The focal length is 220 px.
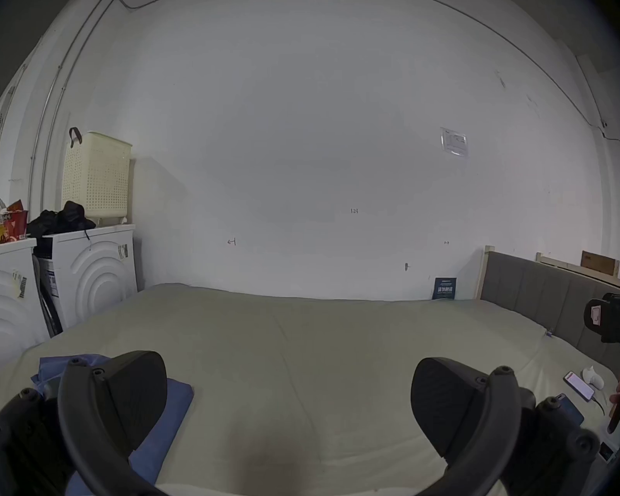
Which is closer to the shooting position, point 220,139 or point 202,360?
point 202,360

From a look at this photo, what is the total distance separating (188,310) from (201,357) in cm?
34.8

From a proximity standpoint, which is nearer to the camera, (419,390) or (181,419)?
(419,390)

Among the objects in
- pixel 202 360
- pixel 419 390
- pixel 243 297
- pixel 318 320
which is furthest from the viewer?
pixel 243 297

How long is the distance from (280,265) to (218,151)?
724 mm

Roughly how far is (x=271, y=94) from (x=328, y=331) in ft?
4.046

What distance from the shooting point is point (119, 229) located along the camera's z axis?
85.7cm

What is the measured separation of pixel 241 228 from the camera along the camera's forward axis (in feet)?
3.675

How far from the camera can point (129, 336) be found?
1.703ft

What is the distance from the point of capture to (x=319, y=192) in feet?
3.662

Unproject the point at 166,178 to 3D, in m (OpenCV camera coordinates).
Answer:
(-0.836, -0.416, 1.066)

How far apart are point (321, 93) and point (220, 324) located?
4.150 feet

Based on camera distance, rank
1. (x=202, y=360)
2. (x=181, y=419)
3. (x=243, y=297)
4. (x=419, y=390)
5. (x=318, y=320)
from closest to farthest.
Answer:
(x=419, y=390) < (x=181, y=419) < (x=202, y=360) < (x=318, y=320) < (x=243, y=297)

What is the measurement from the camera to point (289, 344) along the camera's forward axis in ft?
2.148

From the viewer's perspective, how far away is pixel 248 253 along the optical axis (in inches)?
44.73

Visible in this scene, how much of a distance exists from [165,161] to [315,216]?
0.952m

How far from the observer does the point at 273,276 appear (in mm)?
1154

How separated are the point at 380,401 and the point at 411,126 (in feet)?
4.387

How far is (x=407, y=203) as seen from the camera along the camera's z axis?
1.144 metres

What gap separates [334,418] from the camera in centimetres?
36.9

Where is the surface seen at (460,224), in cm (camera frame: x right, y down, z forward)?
(94.1, -14.8, 117.3)

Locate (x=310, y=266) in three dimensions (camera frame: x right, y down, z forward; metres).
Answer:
(0.000, 0.097, 1.156)
